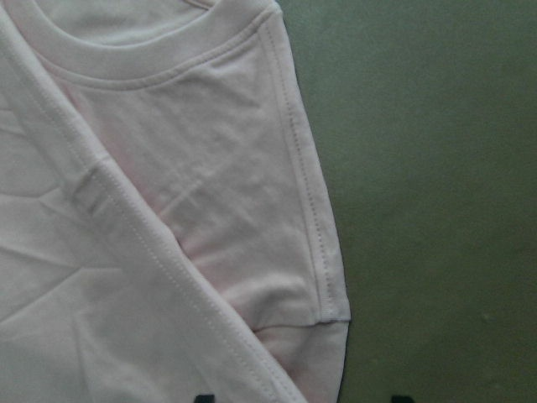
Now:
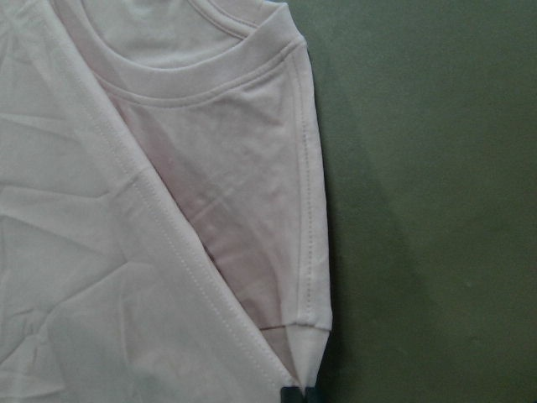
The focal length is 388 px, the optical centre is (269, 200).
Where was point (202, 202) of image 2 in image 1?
[165, 198]
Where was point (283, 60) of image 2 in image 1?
[256, 31]
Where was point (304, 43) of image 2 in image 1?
[279, 11]
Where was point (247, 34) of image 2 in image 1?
[213, 3]
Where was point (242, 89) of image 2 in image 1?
[210, 65]
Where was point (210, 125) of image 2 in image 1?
[173, 108]
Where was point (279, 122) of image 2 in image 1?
[256, 103]
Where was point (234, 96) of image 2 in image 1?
[201, 73]
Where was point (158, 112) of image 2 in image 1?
[113, 95]
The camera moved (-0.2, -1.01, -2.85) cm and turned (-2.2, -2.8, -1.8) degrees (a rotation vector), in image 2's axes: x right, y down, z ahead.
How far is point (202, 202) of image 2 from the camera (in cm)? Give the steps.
Match in image 1: (165, 198)
Lens distortion: small
With the camera's turn undone = (165, 198) rotated by (2.2, 2.8, 1.8) degrees = (185, 180)
Parallax in y = 180 − 202 = -22 px
Pixels from centre = 180 − 200 = -20 px
Depth = (focal length × move down − pixels from centre × move ahead) / parallax = (388 × (-1.01) − (-20) × (-2.85)) / (-22) = (-391.88 − 57) / (-22) = -448.88 / (-22) = 20.4 cm
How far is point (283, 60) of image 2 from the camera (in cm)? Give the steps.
Match in image 1: (256, 31)
Lens distortion: small
With the camera's turn undone = (256, 31) rotated by (2.2, 2.8, 1.8) degrees = (281, 13)
Parallax in y = 13 − 60 = -47 px
Pixels from centre = 13 − 200 = -187 px
Depth = (focal length × move down − pixels from centre × move ahead) / parallax = (388 × (-1.01) − (-187) × (-2.85)) / (-47) = (-391.88 − 532.95) / (-47) = -924.83 / (-47) = 19.7 cm
